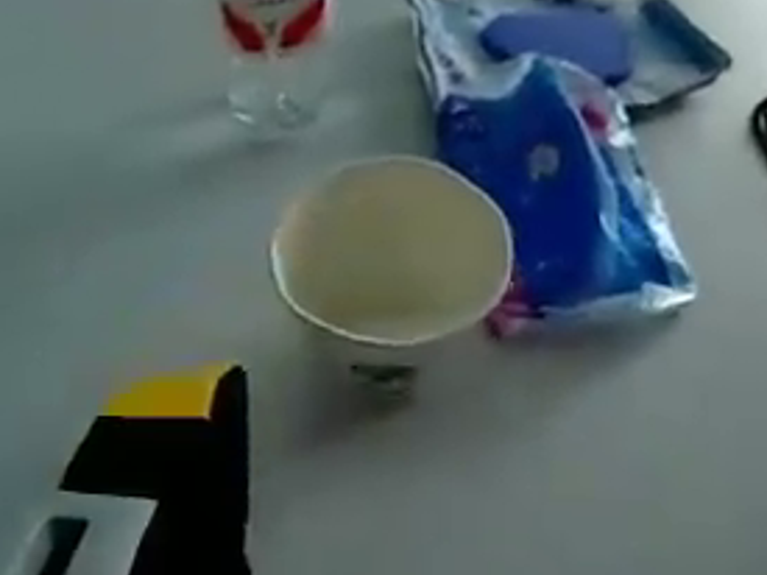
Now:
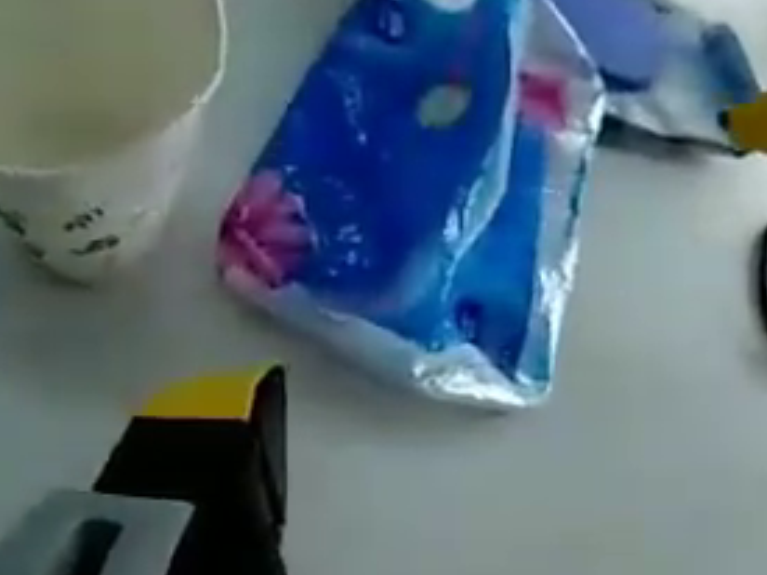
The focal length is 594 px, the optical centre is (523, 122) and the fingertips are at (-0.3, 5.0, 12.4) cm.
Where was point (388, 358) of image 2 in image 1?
[623, 309]
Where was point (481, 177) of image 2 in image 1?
[600, 187]
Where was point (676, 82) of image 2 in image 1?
[645, 57]
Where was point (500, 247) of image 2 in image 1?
[626, 219]
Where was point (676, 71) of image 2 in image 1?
[641, 49]
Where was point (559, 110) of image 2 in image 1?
[600, 122]
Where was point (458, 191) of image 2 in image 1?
[593, 202]
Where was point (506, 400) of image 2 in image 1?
[683, 297]
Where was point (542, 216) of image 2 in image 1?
[630, 190]
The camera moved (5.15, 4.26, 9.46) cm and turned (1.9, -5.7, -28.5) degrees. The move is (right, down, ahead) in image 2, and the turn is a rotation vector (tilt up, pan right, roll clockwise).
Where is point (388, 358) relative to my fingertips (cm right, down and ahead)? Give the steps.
Match in image 1: (623, 309)
Lens distortion: significant, but it mostly cancels in the depth
Without the rotation = (623, 309) rotated by (-1.9, 5.7, 28.5) degrees = (574, 373)
Shift in x = 574 − 388 = 186 px
Pixels from centre = 574 − 523 = 51 px
Depth = (focal length × move right − pixels from centre × move ahead) ÷ shift = (594 × 5.15 − 51 × 9.46) ÷ 186 = (3059.1 − 482.46) ÷ 186 = 2576.64 ÷ 186 = 13.9 cm
Right of the camera ≈ -3.4 cm
Down from the camera ≈ 6.0 cm
Offset = (right, down, depth) − fingertips = (-3.4, 6.0, 13.9) − (-0.3, 5.0, 12.4) = (-3.1, 1.0, 1.5) cm
Would closing now pinch that exact spot? maybe
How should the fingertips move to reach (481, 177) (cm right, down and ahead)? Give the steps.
Match in image 1: (600, 187)
Lens distortion: small
Without the rotation = (600, 187) rotated by (-1.9, 5.7, 28.5) degrees = (613, 251)
Shift in x = 613 − 481 = 132 px
Pixels from centre = 613 − 523 = 90 px
Depth = (focal length × move right − pixels from centre × move ahead) ÷ shift = (594 × 5.15 − 90 × 9.46) ÷ 132 = (3059.1 − 851.4) ÷ 132 = 2207.7 ÷ 132 = 16.7 cm
Right of the camera = (x − centre x) × depth ÷ focal length = (481 − 523) × 16.7 ÷ 594 = -1.2 cm
Down from the camera = (y − centre y) × depth ÷ focal length = (177 − 122) × 16.7 ÷ 594 = 1.5 cm
Offset = (right, down, depth) − fingertips = (-1.2, 1.5, 16.7) − (-0.3, 5.0, 12.4) = (-0.9, -3.5, 4.3) cm
Would closing now pinch that exact spot? no
